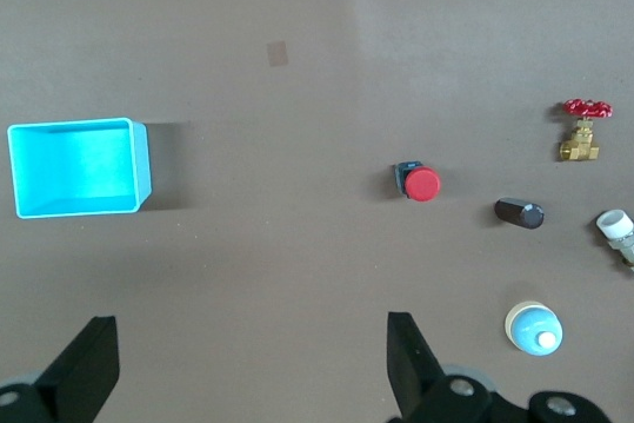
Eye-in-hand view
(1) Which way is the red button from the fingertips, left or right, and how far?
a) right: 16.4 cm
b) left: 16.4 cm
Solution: a)
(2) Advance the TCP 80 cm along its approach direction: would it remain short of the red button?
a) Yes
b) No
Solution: b)
